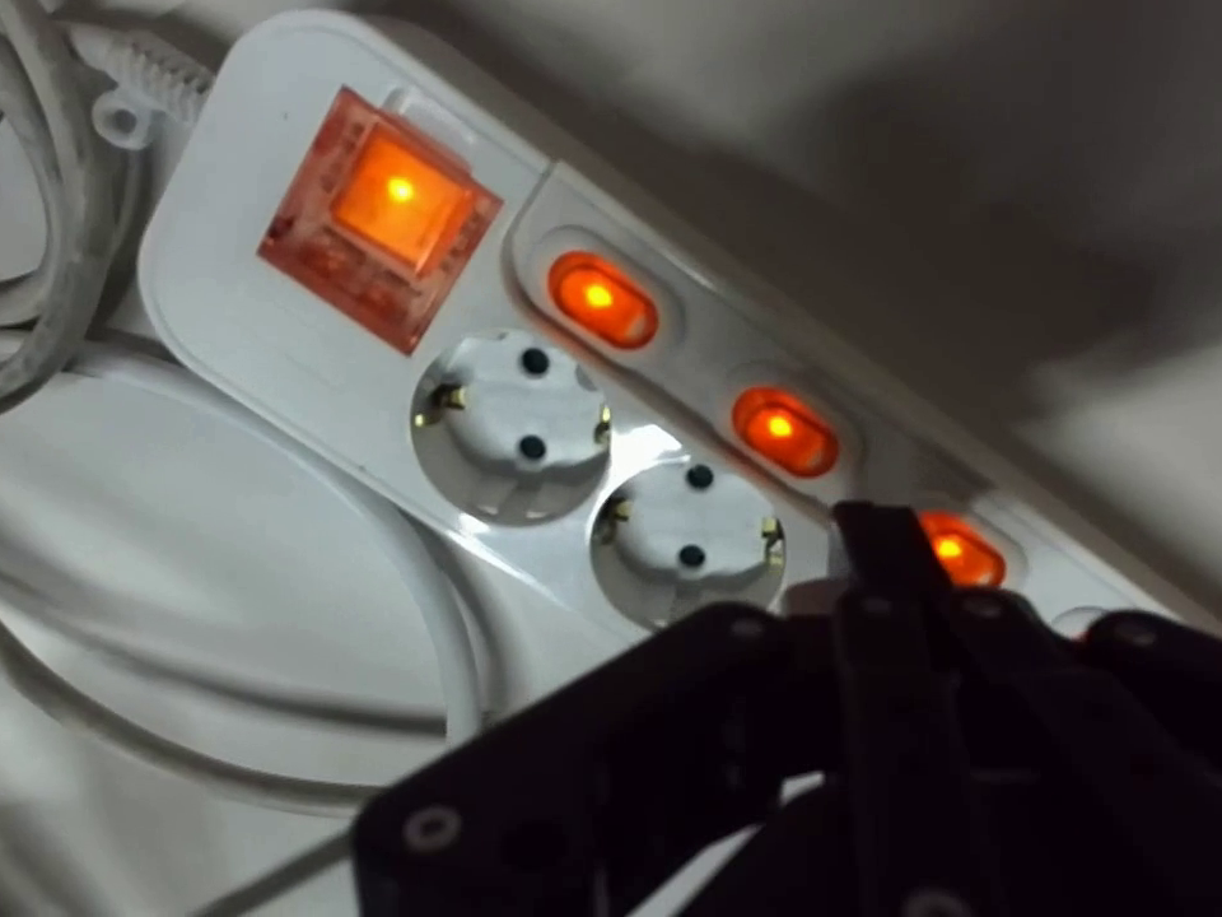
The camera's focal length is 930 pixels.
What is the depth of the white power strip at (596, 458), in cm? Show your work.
Real span ≈ 7.7 cm
Endpoints: (508, 578), (738, 265)
Span in the image = √((738 - 508)² + (578 - 265)²) = 388 px
Depth = focal length × real span / span in the image = 930 × 7.7 / 388 = 18.5 cm
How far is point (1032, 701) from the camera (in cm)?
10.0
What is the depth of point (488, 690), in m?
0.248
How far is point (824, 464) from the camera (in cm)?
17.9
